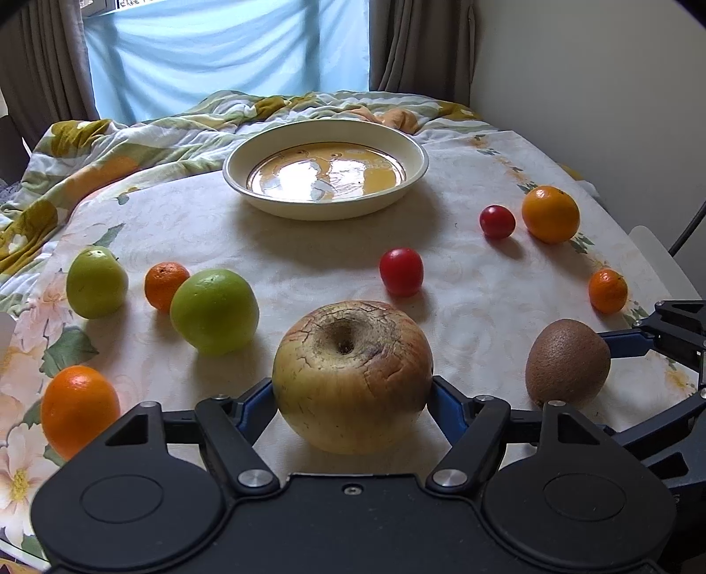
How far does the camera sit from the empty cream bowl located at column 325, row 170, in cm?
From the lens, the empty cream bowl located at column 325, row 170 is about 31.5 cm away.
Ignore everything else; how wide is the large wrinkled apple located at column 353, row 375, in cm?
The physical width of the large wrinkled apple located at column 353, row 375 comes out to 6.3 cm.
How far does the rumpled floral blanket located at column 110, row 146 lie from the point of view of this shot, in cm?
The distance from the camera to the rumpled floral blanket located at column 110, row 146 is 64.1 cm.
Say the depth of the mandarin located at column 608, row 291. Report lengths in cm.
The camera is separated from the mandarin located at column 608, row 291 by 19.9 cm.
